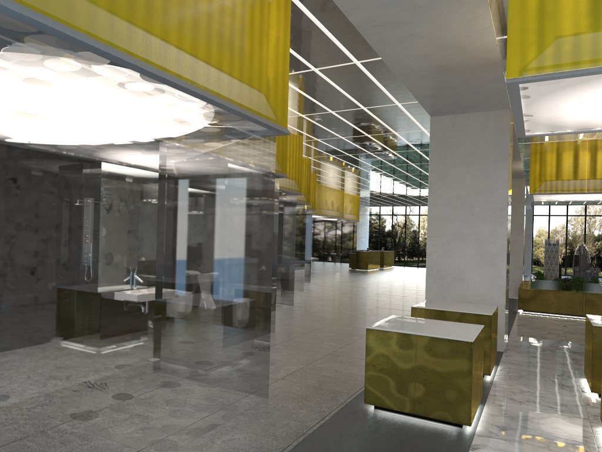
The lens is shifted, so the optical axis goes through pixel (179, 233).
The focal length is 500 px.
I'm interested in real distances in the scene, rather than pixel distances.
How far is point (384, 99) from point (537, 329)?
26.3 ft

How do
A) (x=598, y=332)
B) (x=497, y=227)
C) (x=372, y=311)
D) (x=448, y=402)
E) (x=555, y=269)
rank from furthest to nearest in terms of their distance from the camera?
(x=555, y=269)
(x=372, y=311)
(x=497, y=227)
(x=598, y=332)
(x=448, y=402)

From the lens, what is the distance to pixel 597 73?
5138mm

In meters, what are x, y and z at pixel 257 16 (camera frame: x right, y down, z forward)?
(1.03, -2.82, 6.52)

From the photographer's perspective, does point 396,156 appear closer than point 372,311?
No

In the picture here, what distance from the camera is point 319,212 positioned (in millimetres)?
32083

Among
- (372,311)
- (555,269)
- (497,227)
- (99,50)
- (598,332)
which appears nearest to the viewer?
(99,50)

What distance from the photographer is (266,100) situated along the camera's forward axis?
6.76 metres

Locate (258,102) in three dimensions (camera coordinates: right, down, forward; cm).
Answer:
(106, -173, 659)

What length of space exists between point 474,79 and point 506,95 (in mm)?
1524

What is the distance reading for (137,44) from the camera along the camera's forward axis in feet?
15.1

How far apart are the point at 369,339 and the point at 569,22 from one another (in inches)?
168

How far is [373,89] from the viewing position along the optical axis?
11.8 metres

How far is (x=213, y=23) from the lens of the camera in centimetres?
564

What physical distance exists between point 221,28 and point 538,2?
3.39 meters

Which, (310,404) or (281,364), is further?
(281,364)

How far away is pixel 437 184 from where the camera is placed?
11.9 m

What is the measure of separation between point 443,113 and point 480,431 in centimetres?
793

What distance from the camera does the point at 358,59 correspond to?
9.87 metres

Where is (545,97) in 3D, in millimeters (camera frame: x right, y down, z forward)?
(4449, -1649, 6078)

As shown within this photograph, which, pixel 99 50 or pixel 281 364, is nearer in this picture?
pixel 99 50

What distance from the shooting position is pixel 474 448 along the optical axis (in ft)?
18.9

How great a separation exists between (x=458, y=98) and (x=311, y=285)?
1619cm
